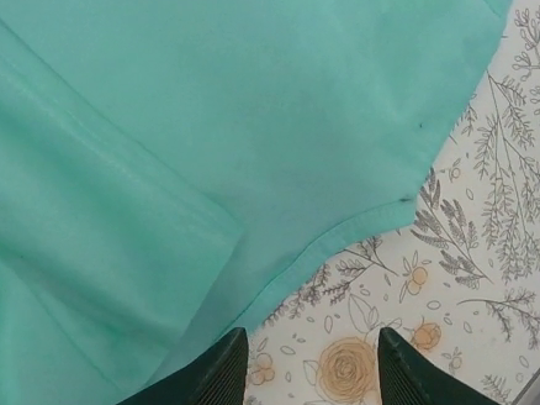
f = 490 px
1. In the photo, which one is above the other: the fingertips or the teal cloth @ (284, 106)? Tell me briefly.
In the photo, the teal cloth @ (284, 106) is above the fingertips.
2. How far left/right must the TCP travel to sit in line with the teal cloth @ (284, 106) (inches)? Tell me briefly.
0.6 inches left, approximately.
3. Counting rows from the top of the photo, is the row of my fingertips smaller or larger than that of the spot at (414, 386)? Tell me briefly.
The row number is smaller for the fingertips.
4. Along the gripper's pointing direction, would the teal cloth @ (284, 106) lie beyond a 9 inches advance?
No.
